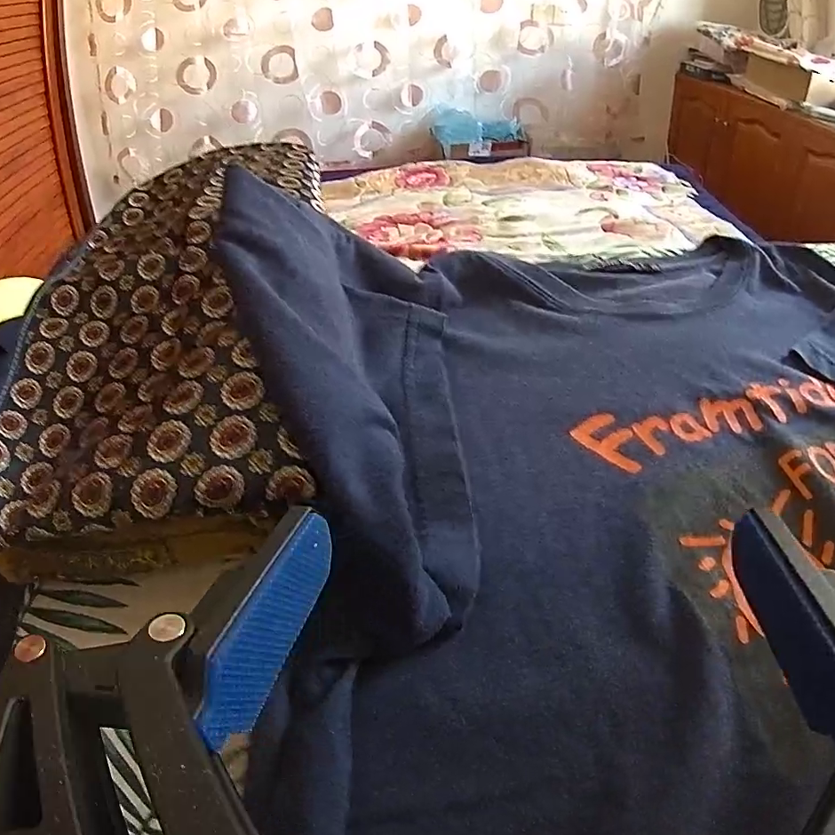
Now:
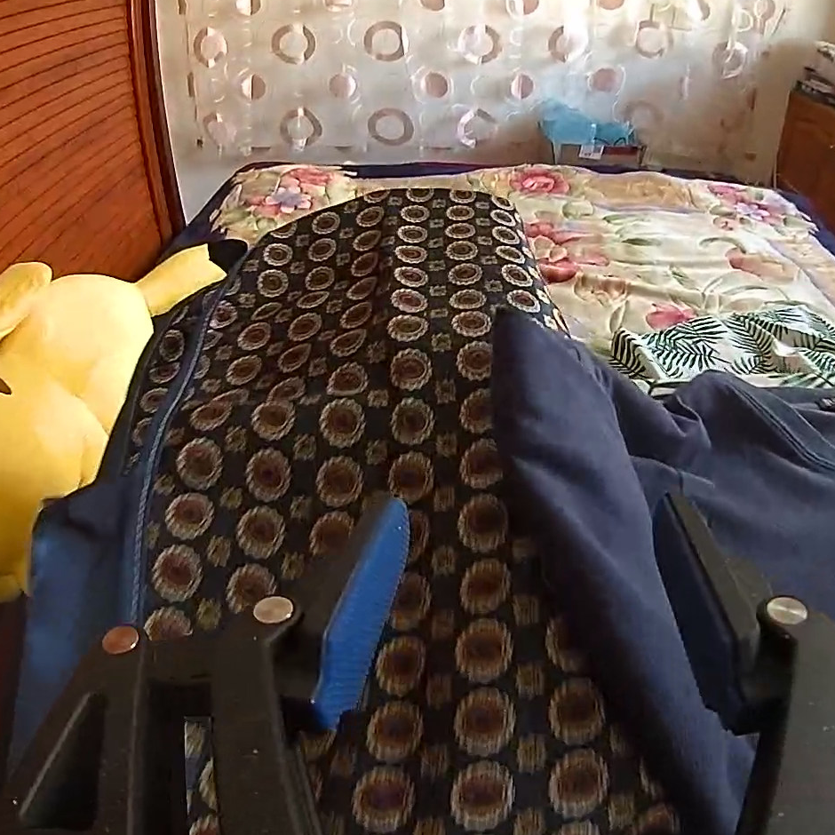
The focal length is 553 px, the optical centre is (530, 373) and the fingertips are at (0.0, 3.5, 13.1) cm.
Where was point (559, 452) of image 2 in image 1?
[248, 235]
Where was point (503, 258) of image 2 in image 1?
[285, 179]
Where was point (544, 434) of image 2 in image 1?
[240, 225]
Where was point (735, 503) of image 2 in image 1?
[470, 333]
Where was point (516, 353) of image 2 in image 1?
[235, 194]
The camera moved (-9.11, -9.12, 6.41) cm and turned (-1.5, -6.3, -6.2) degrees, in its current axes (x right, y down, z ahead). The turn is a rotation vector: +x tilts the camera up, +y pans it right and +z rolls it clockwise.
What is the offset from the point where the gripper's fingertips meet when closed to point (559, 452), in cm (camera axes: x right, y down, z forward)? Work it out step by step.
In image 1: (248, 235)
Lens distortion: too large to triangulate
Depth by eye ≈ 14.1 cm
Right of the camera = (x - centre x) * depth / focal length = (559 - 530) * 14.1 / 553 = 0.7 cm
Down from the camera = (y - centre y) * depth / focal length = (452 - 373) * 14.1 / 553 = 2.0 cm
From the fingertips = (right, down, depth) - fingertips = (0.7, 2.0, 14.1) - (0.0, 3.5, 13.1) = (0.7, -1.5, 1.0) cm
Between the fingers? maybe
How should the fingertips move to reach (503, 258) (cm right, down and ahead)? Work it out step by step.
In image 1: (285, 179)
Lens distortion: too large to triangulate
Depth by eye ≈ 24.5 cm
Right of the camera = (x - centre x) * depth / focal length = (503 - 530) * 24.5 / 553 = -1.2 cm
Down from the camera = (y - centre y) * depth / focal length = (258 - 373) * 24.5 / 553 = -5.1 cm
From the fingertips = (right, down, depth) - fingertips = (-1.2, -5.1, 24.5) - (0.0, 3.5, 13.1) = (-1.2, -8.6, 11.4) cm
Between the fingers? no
